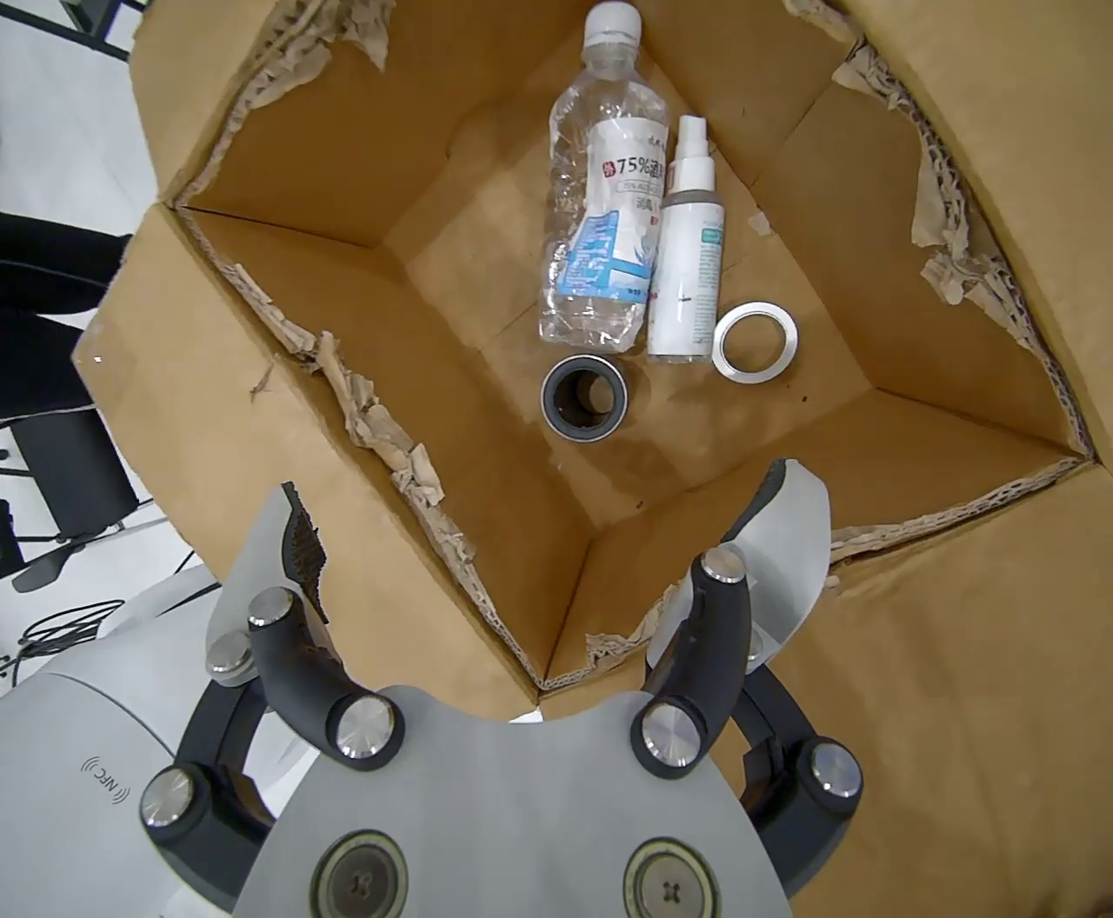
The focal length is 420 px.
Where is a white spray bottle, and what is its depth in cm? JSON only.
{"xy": [687, 262], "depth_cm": 23.3}
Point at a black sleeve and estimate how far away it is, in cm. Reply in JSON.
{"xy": [551, 402], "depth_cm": 24.8}
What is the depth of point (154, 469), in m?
0.221
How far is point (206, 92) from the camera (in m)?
0.162
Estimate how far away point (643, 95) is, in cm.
20.8
